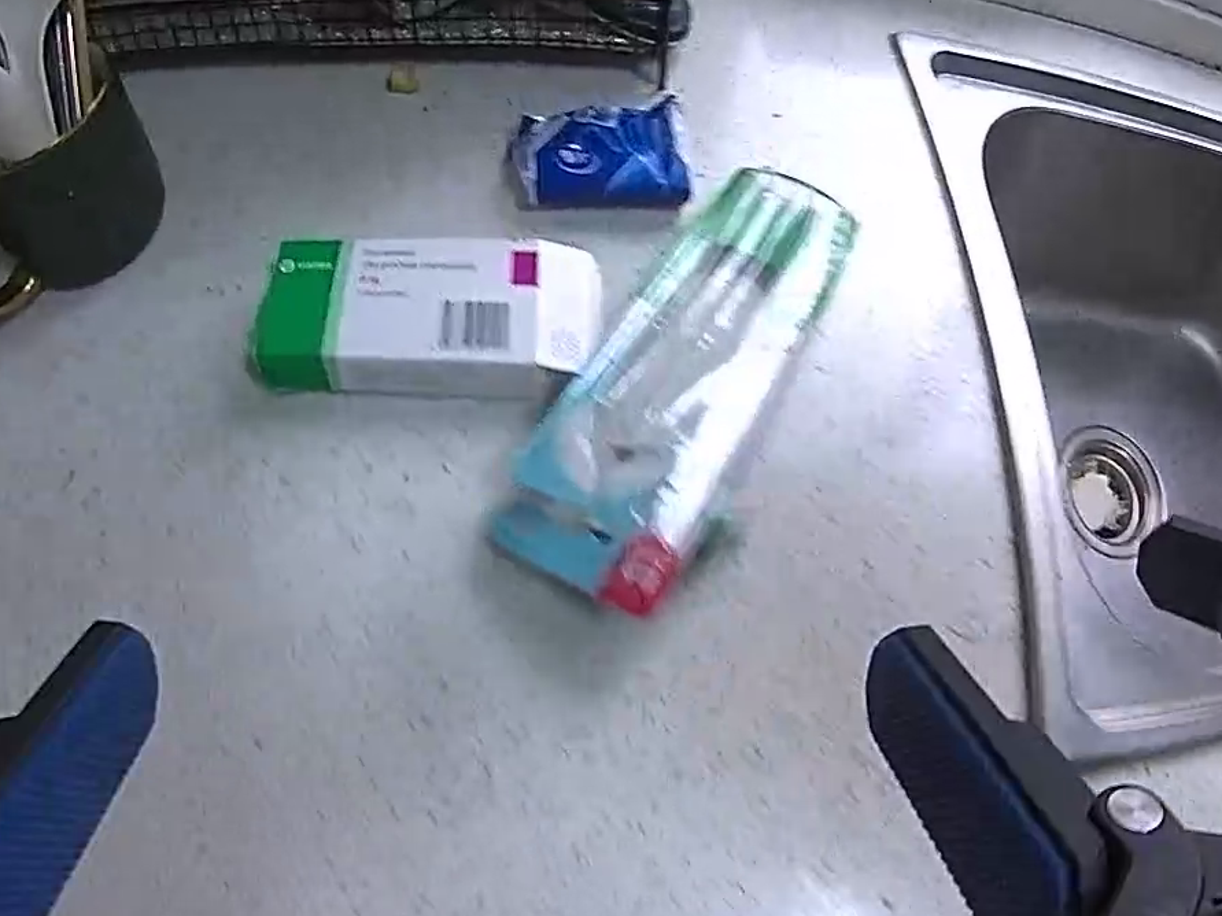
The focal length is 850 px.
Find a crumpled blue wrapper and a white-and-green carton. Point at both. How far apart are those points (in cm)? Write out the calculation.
Crumpled blue wrapper: pixel (604, 155), depth ≈ 36.8 cm
White-and-green carton: pixel (418, 316), depth ≈ 32.0 cm
Offset across the image ≈ 10.8 cm
Depth offset = 36.8 − 32.0 = 4.8 cm
Distance = √(offset across the image² + depth offset²) = √(10.8² + 4.8²) = 11.8 cm
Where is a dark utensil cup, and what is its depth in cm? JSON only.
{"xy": [76, 183], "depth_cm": 31.7}
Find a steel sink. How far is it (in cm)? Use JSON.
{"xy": [1180, 340], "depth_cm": 55.0}
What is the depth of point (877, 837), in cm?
24.4
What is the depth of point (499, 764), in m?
0.264
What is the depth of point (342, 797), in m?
0.259
